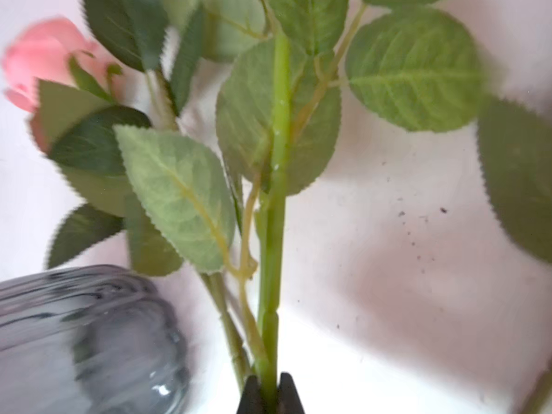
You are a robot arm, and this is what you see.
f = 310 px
Need depth of point column 508, row 16 from the camera. Use metres.
Answer:
0.11 metres
Has point column 401, row 151 got more than 0.23 metres of space between it and the camera?
Answer:
no
distance from camera to point column 394, row 303? Use metres.
Answer:
0.12 metres
Quick one: depth of point column 405, row 403? Use metres.
Answer:
0.12 metres
